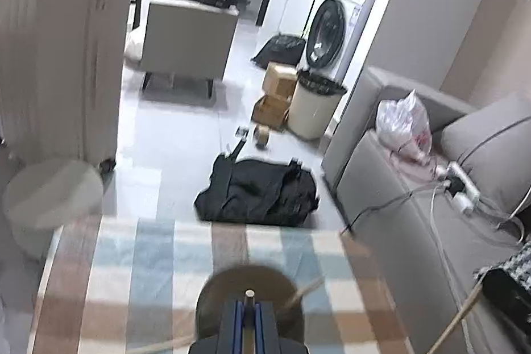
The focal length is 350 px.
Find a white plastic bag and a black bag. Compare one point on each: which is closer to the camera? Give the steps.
White plastic bag: pixel (402, 121), depth ≈ 97.9 cm
Black bag: pixel (251, 191), depth ≈ 113.6 cm
Depths: 97.9 < 113.6
Answer: white plastic bag
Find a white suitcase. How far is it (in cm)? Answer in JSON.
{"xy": [58, 11], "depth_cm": 61.6}
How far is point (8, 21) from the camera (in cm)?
65.5
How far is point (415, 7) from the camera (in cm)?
128.1
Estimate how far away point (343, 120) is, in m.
1.25
